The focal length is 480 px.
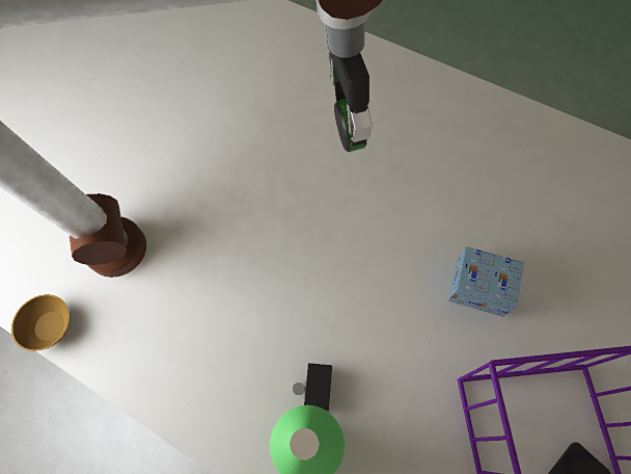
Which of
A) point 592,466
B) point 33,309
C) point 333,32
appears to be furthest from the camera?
point 33,309

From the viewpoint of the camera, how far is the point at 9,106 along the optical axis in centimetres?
107.1

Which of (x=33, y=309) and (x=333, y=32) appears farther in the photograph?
(x=33, y=309)

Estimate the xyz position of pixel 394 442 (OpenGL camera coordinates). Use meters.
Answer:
(0.129, -0.332, -0.777)

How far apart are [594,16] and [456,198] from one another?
1.538 m

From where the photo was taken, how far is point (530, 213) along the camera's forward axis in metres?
0.936

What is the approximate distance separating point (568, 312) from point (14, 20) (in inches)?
35.45

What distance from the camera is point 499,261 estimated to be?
2.707ft

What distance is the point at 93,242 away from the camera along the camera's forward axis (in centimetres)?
78.4

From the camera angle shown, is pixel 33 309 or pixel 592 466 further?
pixel 33 309

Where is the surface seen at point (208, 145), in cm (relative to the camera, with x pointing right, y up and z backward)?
(-22.8, 19.5, -101.8)

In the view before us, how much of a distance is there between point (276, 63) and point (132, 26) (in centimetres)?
37.5

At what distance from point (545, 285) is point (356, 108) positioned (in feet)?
1.637

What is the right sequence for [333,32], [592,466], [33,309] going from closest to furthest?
1. [333,32]
2. [592,466]
3. [33,309]

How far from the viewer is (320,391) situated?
782 mm

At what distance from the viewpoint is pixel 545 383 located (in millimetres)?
809

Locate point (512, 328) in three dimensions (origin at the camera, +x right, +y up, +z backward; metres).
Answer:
(0.347, -0.162, -0.846)

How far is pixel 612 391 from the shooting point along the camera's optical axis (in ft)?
2.413

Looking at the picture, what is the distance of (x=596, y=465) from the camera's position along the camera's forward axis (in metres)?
0.750

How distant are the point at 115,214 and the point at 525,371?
0.743 m

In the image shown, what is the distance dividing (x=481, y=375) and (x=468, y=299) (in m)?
0.127

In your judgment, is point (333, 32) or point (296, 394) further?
point (296, 394)

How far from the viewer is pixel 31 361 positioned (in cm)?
144.0
